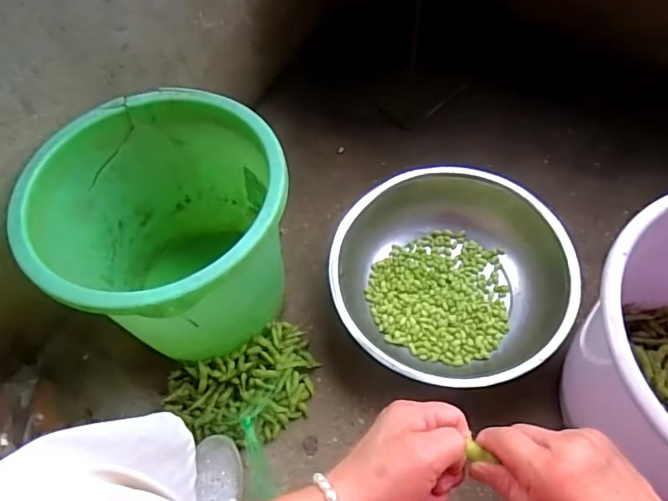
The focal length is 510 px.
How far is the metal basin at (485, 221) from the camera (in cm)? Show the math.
Endpoints: (328, 276), (582, 277)
True size ≈ 40.2 cm
Size in the image = √((582 - 328)² + (277 - 276)²) = 254 px
Depth = focal length · true size / size in the image = 510 · 40.2 / 254 = 80.7 cm
